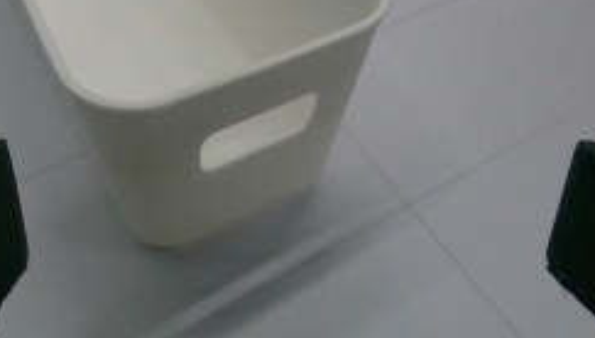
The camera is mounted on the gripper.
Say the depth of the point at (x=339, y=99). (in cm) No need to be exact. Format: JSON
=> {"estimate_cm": 18}
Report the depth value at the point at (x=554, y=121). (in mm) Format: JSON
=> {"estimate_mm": 266}
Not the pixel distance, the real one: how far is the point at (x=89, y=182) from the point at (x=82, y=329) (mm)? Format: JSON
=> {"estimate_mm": 64}
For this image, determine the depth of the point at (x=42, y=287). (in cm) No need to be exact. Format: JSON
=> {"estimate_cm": 19}
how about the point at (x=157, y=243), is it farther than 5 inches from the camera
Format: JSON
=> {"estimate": true}
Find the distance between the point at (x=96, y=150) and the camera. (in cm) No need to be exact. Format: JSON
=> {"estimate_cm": 15}
